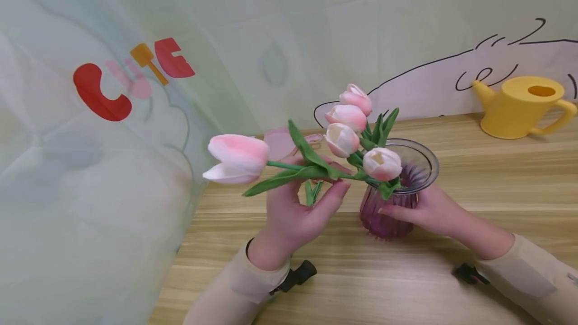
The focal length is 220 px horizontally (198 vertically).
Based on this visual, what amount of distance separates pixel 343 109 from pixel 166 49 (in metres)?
0.499

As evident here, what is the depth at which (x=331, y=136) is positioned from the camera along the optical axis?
234 mm

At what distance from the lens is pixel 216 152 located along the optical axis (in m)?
0.155

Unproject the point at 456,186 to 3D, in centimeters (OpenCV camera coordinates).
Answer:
(34.2, 5.6, 47.6)

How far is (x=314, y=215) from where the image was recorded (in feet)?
0.771

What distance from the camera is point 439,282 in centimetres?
37.4

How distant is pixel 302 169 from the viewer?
19.4 centimetres

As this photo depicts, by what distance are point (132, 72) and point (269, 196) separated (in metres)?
0.426

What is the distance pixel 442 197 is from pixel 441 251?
156 millimetres

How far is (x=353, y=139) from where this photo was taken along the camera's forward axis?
0.227 meters

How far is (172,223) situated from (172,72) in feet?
1.319

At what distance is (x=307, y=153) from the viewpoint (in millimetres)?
199

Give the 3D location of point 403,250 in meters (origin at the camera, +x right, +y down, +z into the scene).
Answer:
(0.202, 0.185, 0.420)

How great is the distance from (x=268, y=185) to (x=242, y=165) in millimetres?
33

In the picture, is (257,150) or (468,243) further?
(468,243)

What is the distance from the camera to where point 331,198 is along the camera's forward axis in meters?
0.232

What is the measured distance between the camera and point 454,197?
0.462 meters

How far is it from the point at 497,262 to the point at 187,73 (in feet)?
2.372

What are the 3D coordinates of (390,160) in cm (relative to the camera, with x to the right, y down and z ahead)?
(7.8, -0.2, 18.6)
